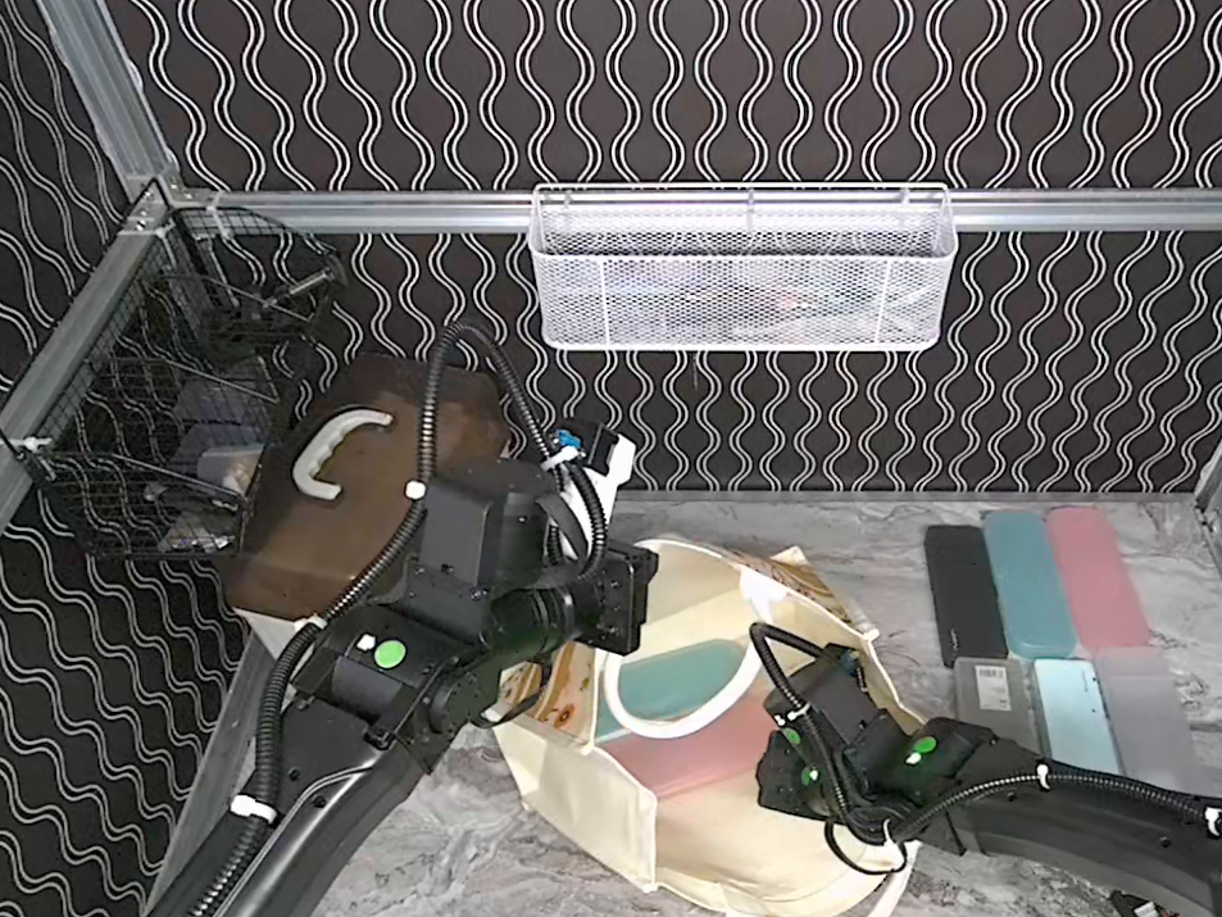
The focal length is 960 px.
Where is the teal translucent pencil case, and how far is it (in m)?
(1039, 621), 1.090 m
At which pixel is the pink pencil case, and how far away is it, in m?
(1108, 611), 1.120 m
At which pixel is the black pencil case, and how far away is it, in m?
(968, 605), 1.119 m
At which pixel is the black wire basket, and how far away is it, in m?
(166, 416), 0.945 m
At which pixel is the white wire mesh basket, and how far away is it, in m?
(604, 266), 0.864 m
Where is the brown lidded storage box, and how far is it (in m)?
(359, 444), 1.011 m
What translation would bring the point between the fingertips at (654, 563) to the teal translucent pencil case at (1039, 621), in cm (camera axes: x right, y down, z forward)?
41.7, 5.2, 37.1
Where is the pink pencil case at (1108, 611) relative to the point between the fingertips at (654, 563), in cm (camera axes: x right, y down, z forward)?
50.8, 4.1, 40.2
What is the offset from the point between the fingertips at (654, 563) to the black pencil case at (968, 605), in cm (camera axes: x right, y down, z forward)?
34.5, 3.5, 40.1
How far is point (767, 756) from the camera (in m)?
0.785
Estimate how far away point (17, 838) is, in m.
0.757
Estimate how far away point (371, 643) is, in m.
0.486
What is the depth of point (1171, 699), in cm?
103.5
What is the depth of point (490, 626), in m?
0.524
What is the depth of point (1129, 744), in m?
0.992
